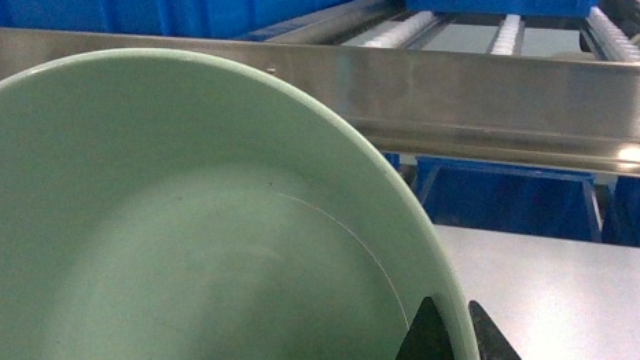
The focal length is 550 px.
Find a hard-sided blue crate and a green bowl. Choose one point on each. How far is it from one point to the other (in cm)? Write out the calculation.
Hard-sided blue crate: pixel (569, 197), depth: about 124.2 cm
Green bowl: pixel (195, 268), depth: about 12.7 cm
Offset across the image: about 43.3 cm
Depth offset = 124.2 - 12.7 = 111.5 cm
Total distance = sqrt(offset across the image^2 + depth offset^2) = sqrt(43.3^2 + 111.5^2) = 119.6 cm
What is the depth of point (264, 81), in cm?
7.7
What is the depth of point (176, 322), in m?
0.128
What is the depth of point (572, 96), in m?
0.491
